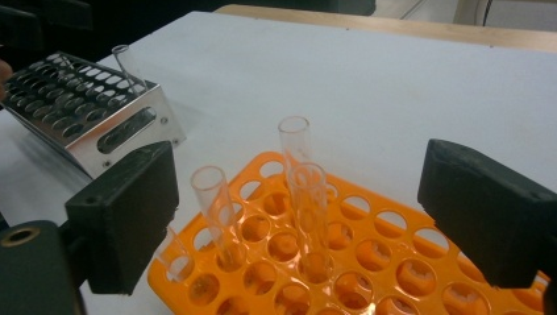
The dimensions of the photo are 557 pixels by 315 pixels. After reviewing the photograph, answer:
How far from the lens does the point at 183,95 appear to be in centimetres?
40.3

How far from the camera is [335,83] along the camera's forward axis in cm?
36.2

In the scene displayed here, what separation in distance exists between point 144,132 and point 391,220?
244 mm

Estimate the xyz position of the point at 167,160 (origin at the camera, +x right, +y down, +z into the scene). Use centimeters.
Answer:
(-3.5, 0.1, 8.9)

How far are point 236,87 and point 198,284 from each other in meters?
0.287

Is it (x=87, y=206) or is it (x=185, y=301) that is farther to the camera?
(x=185, y=301)

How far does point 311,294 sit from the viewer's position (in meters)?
0.146

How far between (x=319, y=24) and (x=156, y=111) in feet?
1.251

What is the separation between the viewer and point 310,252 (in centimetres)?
14.3

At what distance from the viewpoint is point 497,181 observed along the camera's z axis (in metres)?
0.066

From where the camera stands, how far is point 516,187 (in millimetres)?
62

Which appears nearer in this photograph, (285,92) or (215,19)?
(285,92)

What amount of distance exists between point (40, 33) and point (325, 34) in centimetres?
37.8

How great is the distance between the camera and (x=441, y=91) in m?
0.318

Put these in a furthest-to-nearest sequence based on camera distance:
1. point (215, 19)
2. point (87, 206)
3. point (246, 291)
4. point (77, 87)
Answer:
1. point (215, 19)
2. point (77, 87)
3. point (246, 291)
4. point (87, 206)

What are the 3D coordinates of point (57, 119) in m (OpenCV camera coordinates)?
(-0.210, -0.036, 0.268)

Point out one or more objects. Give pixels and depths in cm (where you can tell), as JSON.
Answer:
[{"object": "glass test tubes", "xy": [308, 197]}, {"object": "orange rack", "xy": [394, 261], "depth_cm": 15.1}]

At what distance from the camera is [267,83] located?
388mm
